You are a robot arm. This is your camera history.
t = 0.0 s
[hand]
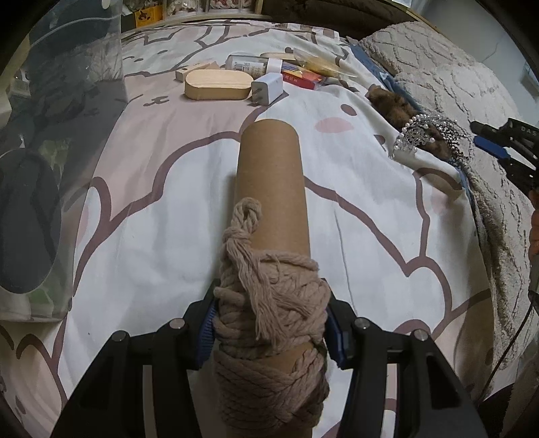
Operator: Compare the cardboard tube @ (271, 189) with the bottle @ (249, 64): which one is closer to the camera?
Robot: cardboard tube
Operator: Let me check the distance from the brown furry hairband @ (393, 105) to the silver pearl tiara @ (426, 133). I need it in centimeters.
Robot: 6.3
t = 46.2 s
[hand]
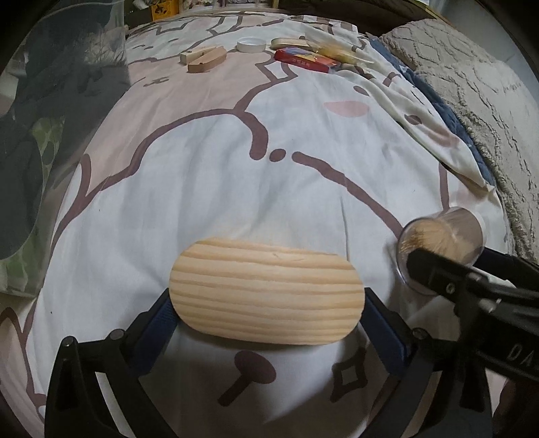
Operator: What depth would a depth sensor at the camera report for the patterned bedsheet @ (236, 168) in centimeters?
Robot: 13.1
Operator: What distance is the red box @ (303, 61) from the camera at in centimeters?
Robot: 22.2
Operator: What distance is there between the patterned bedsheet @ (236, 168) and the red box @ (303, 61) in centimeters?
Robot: 23.7
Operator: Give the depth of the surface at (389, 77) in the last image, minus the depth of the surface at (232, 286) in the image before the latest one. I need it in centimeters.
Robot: 13.8
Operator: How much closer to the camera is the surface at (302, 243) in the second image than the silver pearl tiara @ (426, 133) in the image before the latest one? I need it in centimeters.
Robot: 6.7
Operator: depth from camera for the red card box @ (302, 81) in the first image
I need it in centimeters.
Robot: 25.7
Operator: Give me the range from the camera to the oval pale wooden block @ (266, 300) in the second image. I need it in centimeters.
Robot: 8.4
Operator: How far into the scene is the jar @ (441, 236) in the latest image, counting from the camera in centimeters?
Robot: 9.6
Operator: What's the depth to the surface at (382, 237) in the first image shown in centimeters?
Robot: 16.7
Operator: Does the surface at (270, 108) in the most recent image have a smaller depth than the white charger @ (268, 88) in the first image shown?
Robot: yes
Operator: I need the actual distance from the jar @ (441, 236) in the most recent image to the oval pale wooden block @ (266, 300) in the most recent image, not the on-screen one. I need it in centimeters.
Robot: 11.3
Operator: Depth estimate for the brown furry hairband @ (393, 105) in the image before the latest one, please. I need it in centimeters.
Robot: 20.6
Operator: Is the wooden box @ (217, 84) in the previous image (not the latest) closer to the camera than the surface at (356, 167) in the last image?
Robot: no
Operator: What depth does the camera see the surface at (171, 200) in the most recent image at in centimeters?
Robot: 11.9
